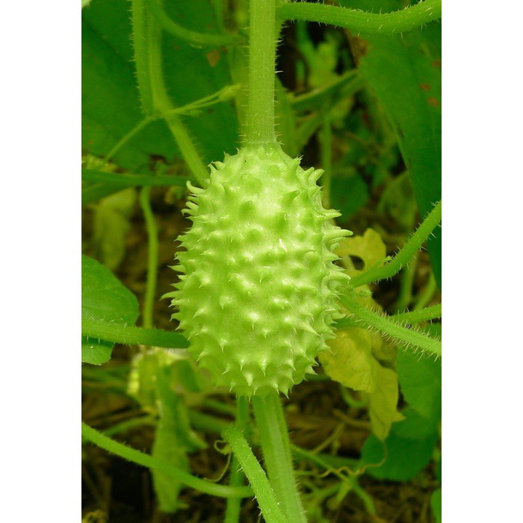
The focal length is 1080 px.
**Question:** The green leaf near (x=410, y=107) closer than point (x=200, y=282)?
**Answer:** no

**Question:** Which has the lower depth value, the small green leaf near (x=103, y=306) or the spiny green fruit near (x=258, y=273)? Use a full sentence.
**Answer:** Of the small green leaf near (x=103, y=306) and the spiny green fruit near (x=258, y=273), the shallower in depth is the spiny green fruit.

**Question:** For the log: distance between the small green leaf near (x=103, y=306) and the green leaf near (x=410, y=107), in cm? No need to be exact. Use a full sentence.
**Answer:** The distance of the small green leaf near (x=103, y=306) from the green leaf near (x=410, y=107) is about 9 centimeters.

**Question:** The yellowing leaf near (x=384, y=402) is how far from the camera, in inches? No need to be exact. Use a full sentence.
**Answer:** Relative to the camera, the yellowing leaf near (x=384, y=402) sits at a depth of 11 inches.

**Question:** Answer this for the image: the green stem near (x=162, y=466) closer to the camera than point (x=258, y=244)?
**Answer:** no

